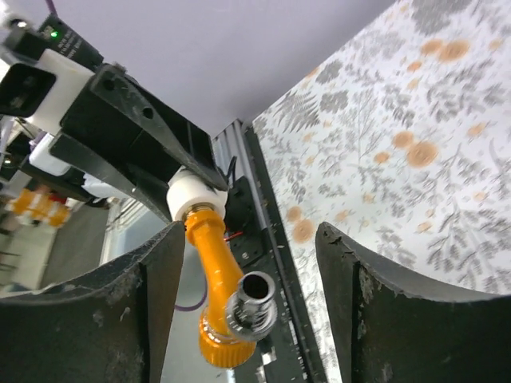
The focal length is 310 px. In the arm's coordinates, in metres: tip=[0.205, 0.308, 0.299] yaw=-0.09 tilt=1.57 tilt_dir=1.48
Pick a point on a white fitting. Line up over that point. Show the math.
White fitting: at (188, 191)
Spot straight below the gripper: (415, 343)
Error right in the picture: about -0.057 m
Error up in the picture: about 0.056 m
Picture right, in the arm's axes = (cos(yaw), sin(yaw)) = (cos(-0.09), sin(-0.09)) = (0.996, -0.090)
Picture up, in the arm's axes = (-sin(yaw), cos(yaw)) = (0.090, 0.996)
Move = error right * picture right + error up * picture up = -0.057 * (0.996, -0.090) + 0.056 * (0.090, 0.996) = (-0.052, 0.061) m
Goal = tip + move = (0.205, 0.308) + (-0.052, 0.061) = (0.153, 0.369) m
Length of the move = sqrt((-0.052)^2 + 0.061^2) = 0.080 m
Lined up to begin with (within 0.02 m)? 0.080 >= 0.02, so no
